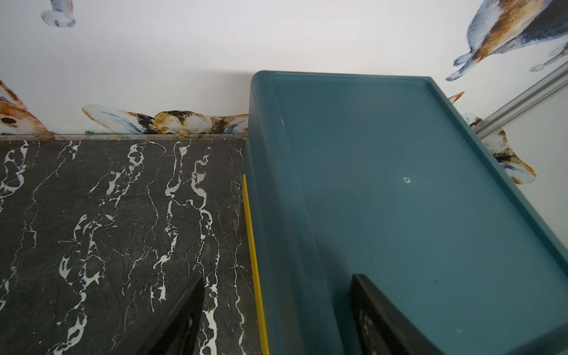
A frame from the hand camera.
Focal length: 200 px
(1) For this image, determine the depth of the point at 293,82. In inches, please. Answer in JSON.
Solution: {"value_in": 6.0}
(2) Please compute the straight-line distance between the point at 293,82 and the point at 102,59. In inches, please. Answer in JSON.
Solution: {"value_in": 11.3}
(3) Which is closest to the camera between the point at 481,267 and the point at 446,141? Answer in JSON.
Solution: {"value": "point at 481,267"}
